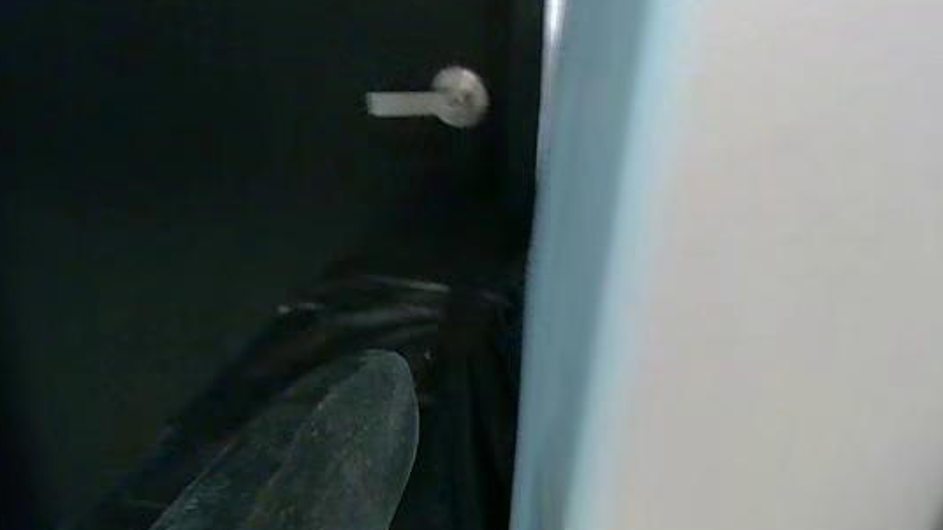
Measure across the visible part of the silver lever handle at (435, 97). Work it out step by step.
True size ≈ 12.5 cm
Opposite edges: (366, 97), (488, 97)
Size in the image = 488 − 366 = 122 px
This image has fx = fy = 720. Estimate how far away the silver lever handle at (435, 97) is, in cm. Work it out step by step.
Depth = focal length × true size / size in the image = 720 × 12.5 / 122 = 73.8 cm
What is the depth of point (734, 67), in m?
0.059
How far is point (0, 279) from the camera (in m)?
0.796
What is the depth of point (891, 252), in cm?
6.1
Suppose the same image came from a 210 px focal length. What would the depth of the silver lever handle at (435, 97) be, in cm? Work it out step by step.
Depth = focal length × true size / size in the image = 210 × 12.5 / 122 = 21.5 cm
